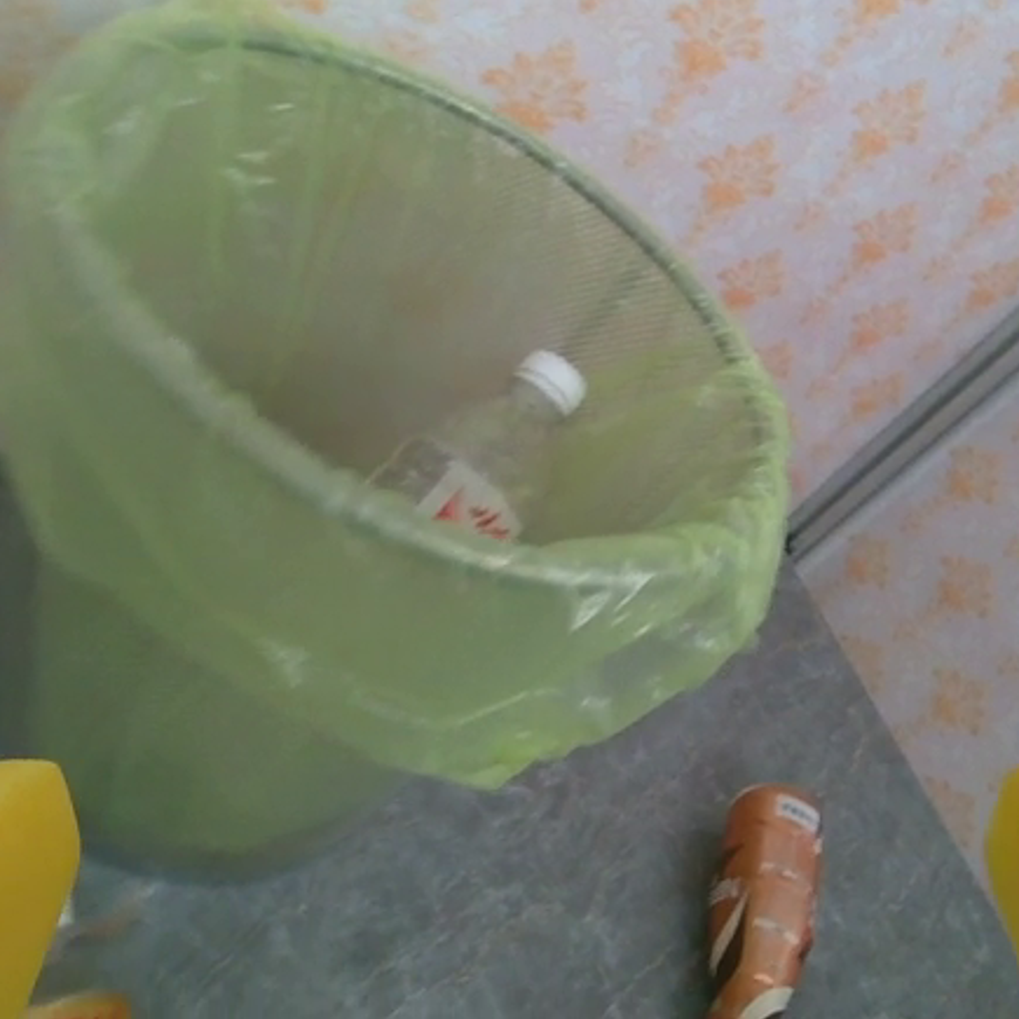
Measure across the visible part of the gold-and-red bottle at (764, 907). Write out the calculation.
Physical size ≈ 5.6 cm
Endpoints: (709, 901), (814, 913)
Apparent size = √((814 − 709)² + (913 − 901)²) = 106 px
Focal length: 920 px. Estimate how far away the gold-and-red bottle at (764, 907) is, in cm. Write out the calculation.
Depth = focal length × physical size / apparent size = 920 × 5.6 / 106 = 48.6 cm
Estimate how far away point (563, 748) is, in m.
0.349
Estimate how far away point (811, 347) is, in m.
0.679
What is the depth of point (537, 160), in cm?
40.9
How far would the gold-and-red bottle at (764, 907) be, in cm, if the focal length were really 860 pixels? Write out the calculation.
Depth = focal length × physical size / apparent size = 860 × 5.6 / 106 = 45.4 cm
